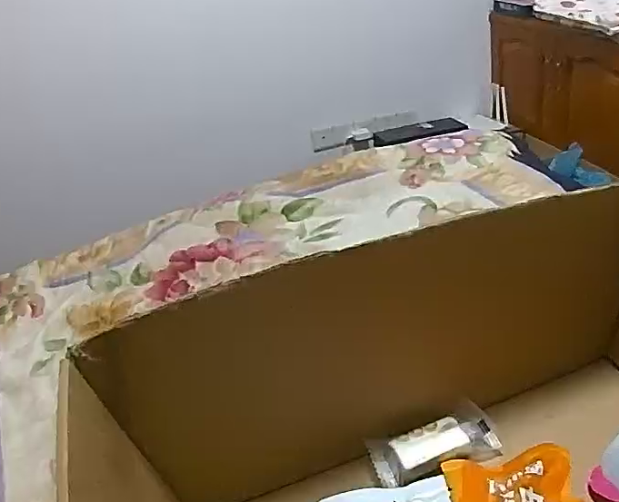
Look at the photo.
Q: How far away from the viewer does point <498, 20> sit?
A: Depth: 193.7 cm.
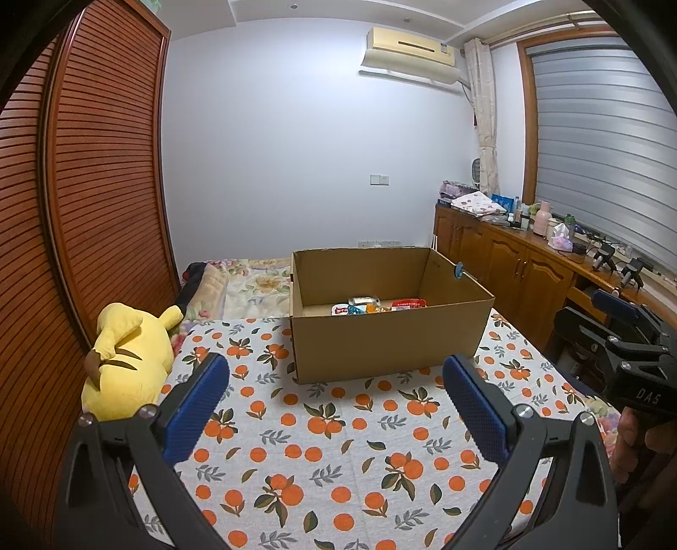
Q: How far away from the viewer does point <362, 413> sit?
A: Depth: 31.2 cm.
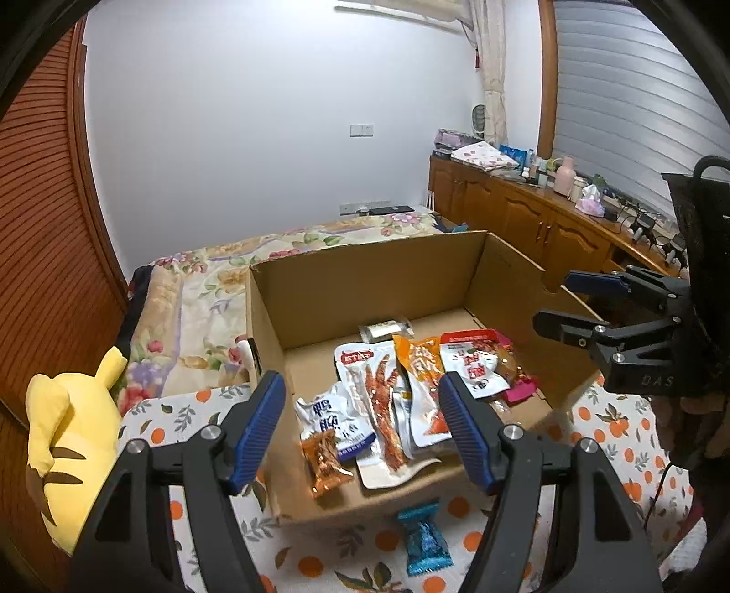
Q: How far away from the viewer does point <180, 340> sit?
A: Depth: 67.1 cm.
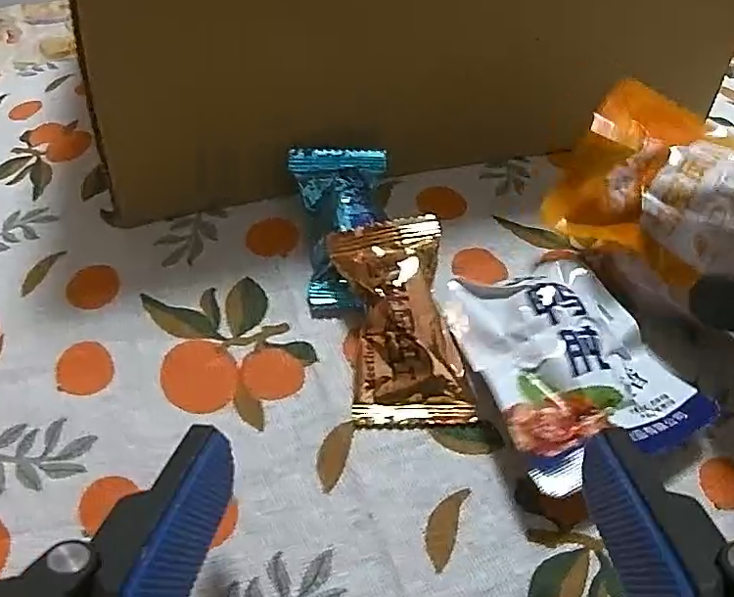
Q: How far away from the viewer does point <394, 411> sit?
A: Depth: 16.9 cm.
